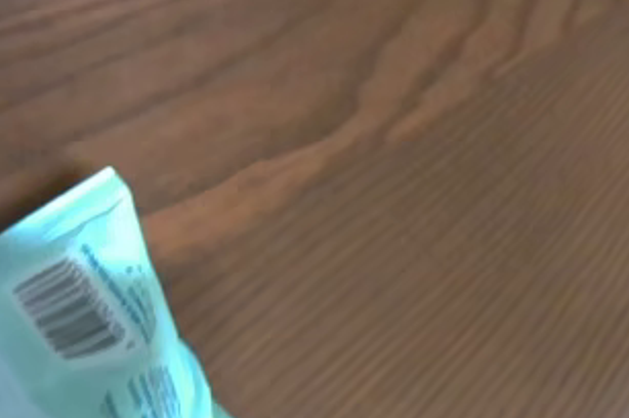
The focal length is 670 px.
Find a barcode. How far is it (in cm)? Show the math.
Location: (58, 296)
Endpoints: (42, 273), (95, 350)
Size in pixels = √((95 − 42)² + (350 − 273)²) = 93 px
Real size ≈ 2.0 cm
Depth = focal length × real size / size in pixels = 670 × 2.0 / 93 = 14.4 cm
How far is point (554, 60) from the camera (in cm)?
31.9
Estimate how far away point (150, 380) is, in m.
0.141
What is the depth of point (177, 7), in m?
0.217
